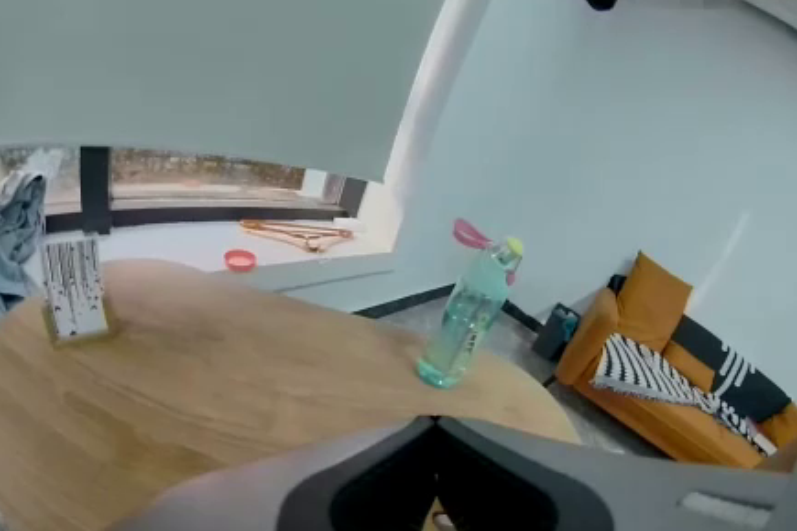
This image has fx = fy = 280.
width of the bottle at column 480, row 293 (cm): 7.2
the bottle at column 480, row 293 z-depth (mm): 375
